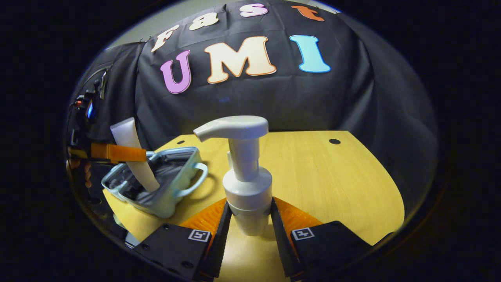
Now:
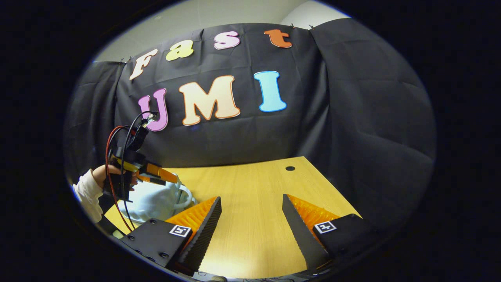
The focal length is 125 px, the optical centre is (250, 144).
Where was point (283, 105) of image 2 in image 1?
[326, 67]
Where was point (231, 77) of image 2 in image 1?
[264, 38]
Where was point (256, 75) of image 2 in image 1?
[292, 37]
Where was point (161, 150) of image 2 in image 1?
[181, 113]
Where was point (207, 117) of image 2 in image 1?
[237, 74]
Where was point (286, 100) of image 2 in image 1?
[329, 63]
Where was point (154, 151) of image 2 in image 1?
[174, 115]
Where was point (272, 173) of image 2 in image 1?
[313, 144]
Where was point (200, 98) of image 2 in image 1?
[229, 56]
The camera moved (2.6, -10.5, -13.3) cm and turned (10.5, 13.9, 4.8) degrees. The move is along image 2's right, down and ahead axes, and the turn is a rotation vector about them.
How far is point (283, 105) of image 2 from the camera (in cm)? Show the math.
In image 1: (326, 67)
Lens distortion: too large to triangulate
Depth by eye ≈ 72.6 cm
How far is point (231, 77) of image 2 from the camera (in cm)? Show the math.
In image 1: (264, 38)
Lens distortion: too large to triangulate
Depth by eye ≈ 67.7 cm
